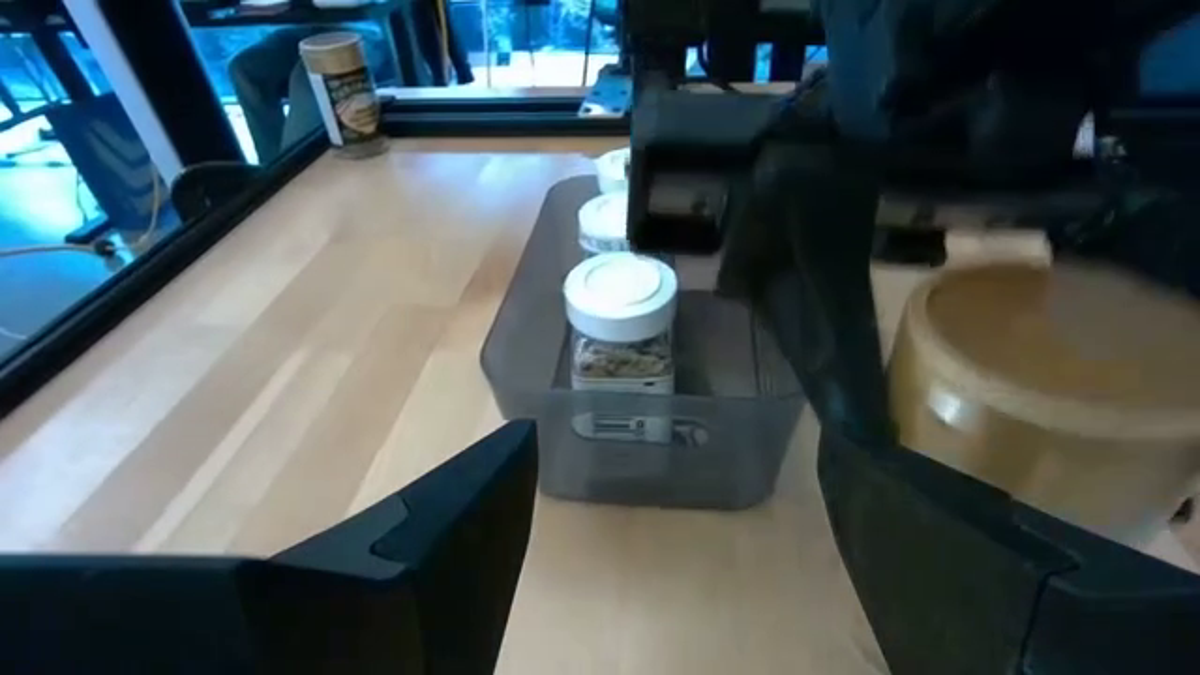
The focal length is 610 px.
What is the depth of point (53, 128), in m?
2.24
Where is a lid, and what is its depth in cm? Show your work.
Position in the image: (619, 287)
Edge pixels: (565, 298), (674, 298)
Size in pixels = 674 - 565 = 109 px
Real size: about 4.2 cm
Distance = focal length * real size / size in pixels = 610 * 4.2 / 109 = 23.5 cm
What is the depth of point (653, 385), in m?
0.25
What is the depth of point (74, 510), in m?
0.31
